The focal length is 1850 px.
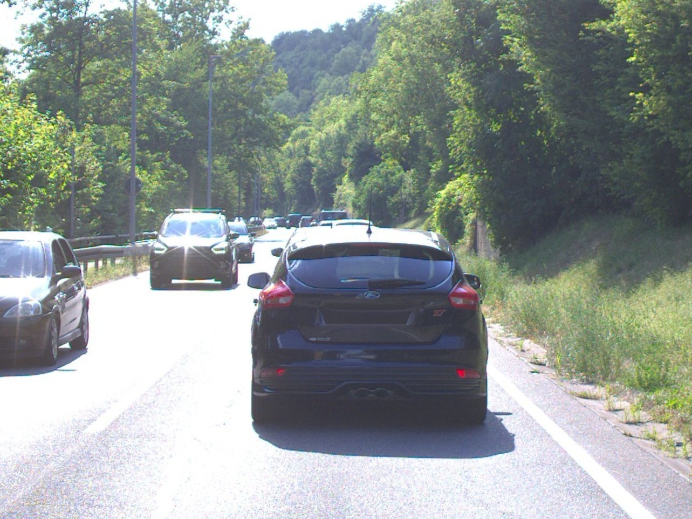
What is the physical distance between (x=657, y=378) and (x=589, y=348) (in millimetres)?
3445

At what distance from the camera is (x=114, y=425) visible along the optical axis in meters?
13.8

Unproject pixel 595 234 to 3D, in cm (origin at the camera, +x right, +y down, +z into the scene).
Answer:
(551, -54, 4070)

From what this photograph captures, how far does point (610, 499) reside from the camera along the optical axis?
1032cm

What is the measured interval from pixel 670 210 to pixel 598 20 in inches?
149

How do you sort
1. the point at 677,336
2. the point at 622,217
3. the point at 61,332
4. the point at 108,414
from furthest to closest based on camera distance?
1. the point at 622,217
2. the point at 61,332
3. the point at 677,336
4. the point at 108,414

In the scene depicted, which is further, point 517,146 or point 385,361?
point 517,146

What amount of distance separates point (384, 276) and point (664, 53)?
55.2ft

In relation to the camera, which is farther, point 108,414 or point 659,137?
point 659,137

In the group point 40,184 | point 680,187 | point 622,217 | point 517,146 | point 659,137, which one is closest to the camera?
point 659,137

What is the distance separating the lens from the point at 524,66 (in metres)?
45.8

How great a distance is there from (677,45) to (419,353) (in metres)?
17.3

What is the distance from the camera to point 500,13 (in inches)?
1769

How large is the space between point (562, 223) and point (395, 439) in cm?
3386

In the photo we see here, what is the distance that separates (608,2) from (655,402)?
2019 cm

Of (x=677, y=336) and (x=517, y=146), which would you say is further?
(x=517, y=146)

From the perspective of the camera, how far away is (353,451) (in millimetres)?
12230

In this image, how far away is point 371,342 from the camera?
13115 millimetres

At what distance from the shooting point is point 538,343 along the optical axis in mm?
23077

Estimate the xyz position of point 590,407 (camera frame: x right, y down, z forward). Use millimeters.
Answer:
(2014, 1214, 15243)

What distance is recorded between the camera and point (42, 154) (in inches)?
2100

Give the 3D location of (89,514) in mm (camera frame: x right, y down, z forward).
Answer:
(-1329, 1317, 9613)

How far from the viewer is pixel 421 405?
13.4 m
